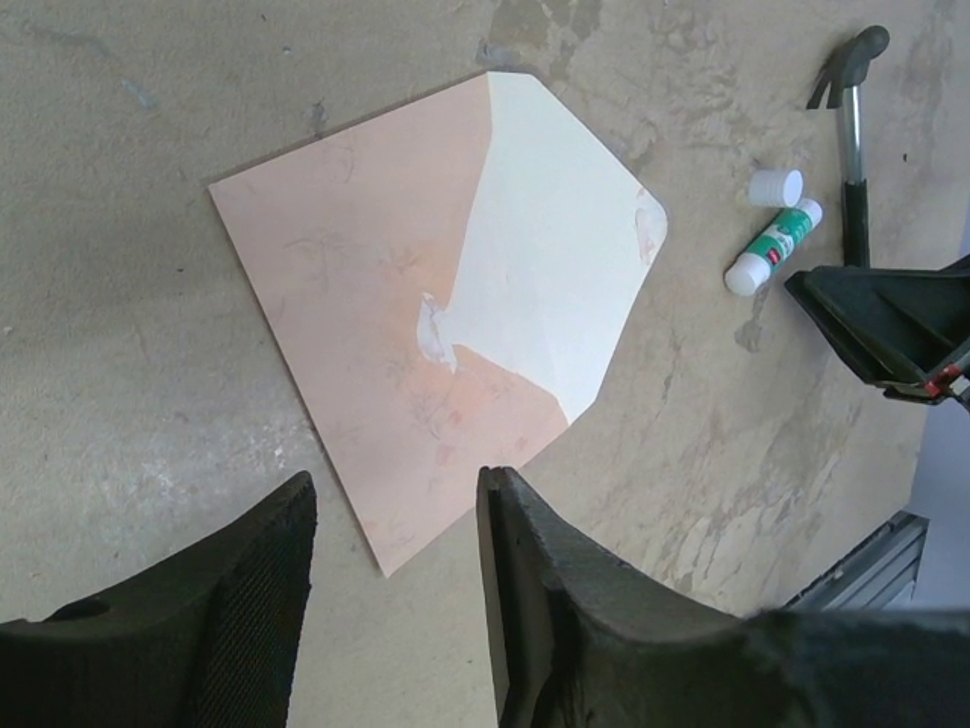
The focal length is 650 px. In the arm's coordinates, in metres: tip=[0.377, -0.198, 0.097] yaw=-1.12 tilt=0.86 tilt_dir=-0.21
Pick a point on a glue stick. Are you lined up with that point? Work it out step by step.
Glue stick: pixel (773, 246)
Going straight down, the gripper lands at: (267, 399)
Gap right in the image ≈ 0.287 m
Gap up in the image ≈ 0.051 m
Image right, in the arm's axes = (cos(yaw), sin(yaw)) = (cos(-1.12), sin(-1.12)) = (0.436, -0.900)
Image up, in the arm's axes = (-sin(yaw), cos(yaw)) = (0.900, 0.436)
Move = gap right × image right + gap up × image up = 0.287 × (0.436, -0.900) + 0.051 × (0.900, 0.436) = (0.171, -0.236) m
New position = tip + move = (0.377, -0.198) + (0.171, -0.236) = (0.548, -0.434) m
Distance to move = √(0.171² + (-0.236)²) = 0.291 m
Lined up (within 0.02 m)? 0.291 ≥ 0.02, so no
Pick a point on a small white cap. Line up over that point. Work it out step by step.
Small white cap: pixel (778, 182)
Going straight down, the gripper lands at: (267, 399)
Gap right in the image ≈ 0.282 m
Gap up in the image ≈ 0.085 m
Image right, in the arm's axes = (cos(yaw), sin(yaw)) = (cos(-1.12), sin(-1.12)) = (0.436, -0.900)
Image up, in the arm's axes = (-sin(yaw), cos(yaw)) = (0.900, 0.436)
Move = gap right × image right + gap up × image up = 0.282 × (0.436, -0.900) + 0.085 × (0.900, 0.436) = (0.199, -0.217) m
New position = tip + move = (0.377, -0.198) + (0.199, -0.217) = (0.576, -0.415) m
Distance to move = √(0.199² + (-0.217)²) = 0.294 m
Already lined up (within 0.02 m)? 0.294 ≥ 0.02, so no
